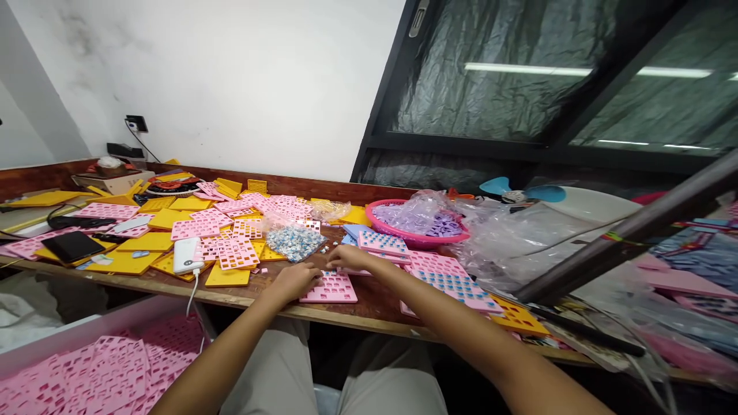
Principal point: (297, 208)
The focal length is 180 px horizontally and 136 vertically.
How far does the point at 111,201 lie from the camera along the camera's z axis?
676 mm

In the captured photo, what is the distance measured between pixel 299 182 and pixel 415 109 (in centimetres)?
66.6

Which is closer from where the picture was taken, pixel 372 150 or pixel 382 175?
pixel 372 150

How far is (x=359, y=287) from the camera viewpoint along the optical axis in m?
0.49

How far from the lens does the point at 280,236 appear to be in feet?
2.04

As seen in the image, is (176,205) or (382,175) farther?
(382,175)

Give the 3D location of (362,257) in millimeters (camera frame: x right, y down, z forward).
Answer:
(145, 147, 409)

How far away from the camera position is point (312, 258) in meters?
0.58

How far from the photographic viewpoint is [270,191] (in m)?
0.99

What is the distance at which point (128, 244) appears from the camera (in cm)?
54.7

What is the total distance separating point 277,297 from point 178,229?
45.2 cm

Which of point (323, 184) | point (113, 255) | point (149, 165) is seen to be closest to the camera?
point (113, 255)

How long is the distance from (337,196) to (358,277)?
0.55 metres

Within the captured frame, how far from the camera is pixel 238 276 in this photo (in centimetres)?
47.9

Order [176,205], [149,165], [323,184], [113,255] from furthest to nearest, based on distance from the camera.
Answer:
[149,165] → [323,184] → [176,205] → [113,255]

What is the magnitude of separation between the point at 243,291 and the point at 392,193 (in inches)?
33.55

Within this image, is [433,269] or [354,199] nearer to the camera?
[433,269]

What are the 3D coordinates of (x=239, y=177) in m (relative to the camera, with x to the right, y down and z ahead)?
(-0.314, -0.217, 0.982)

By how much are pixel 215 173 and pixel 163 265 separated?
67.4cm

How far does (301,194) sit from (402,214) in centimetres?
50.1

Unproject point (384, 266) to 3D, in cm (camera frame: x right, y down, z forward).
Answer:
(17.7, 15.9, 37.6)

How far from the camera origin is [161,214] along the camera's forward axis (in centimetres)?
67.2

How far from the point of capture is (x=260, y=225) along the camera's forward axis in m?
0.67
